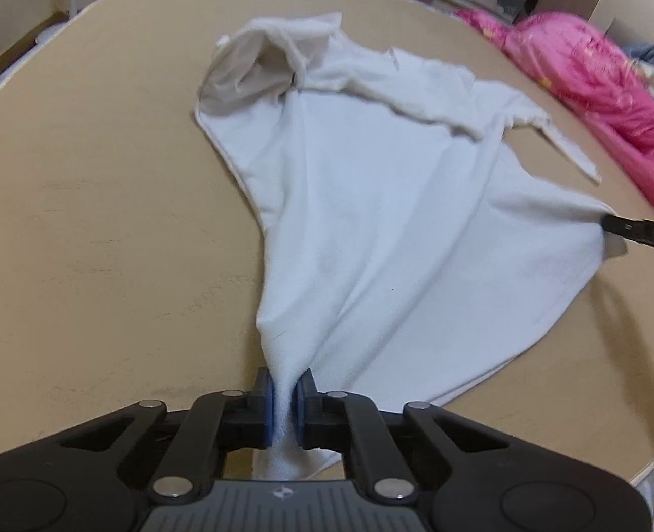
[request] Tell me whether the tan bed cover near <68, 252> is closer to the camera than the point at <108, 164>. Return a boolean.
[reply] true
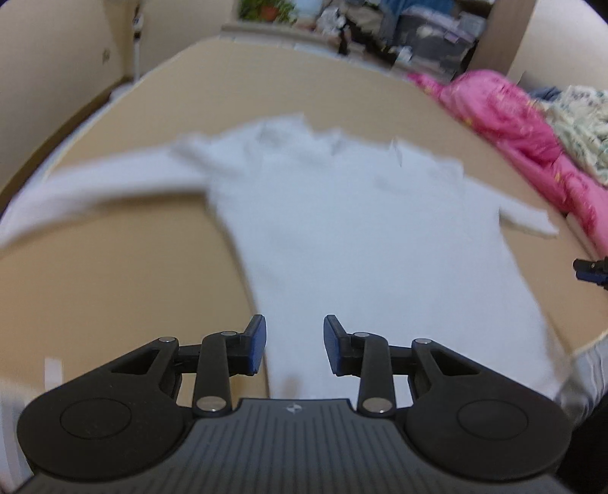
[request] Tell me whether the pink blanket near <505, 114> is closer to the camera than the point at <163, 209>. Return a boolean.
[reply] false
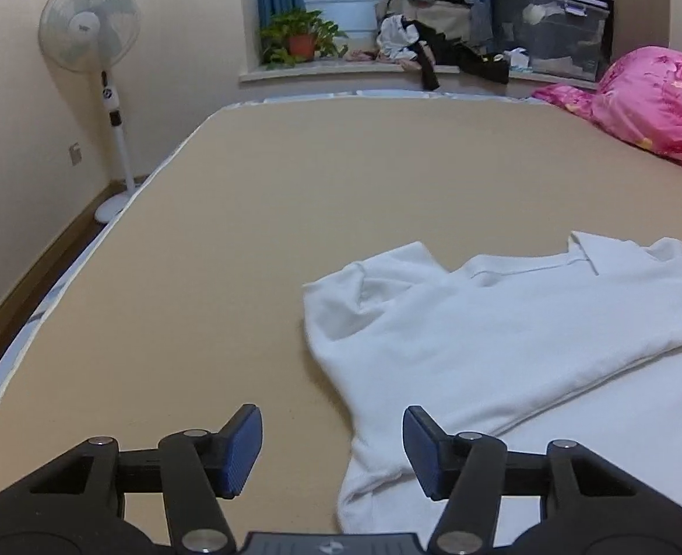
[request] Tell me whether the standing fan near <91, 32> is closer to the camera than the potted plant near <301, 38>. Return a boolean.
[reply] true
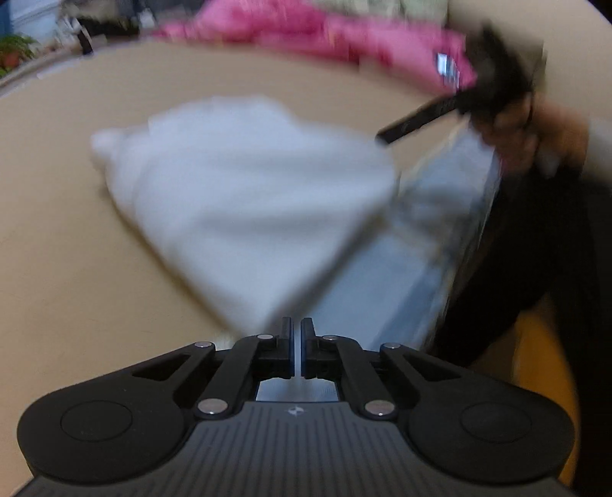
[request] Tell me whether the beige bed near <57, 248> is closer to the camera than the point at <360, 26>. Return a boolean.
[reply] true
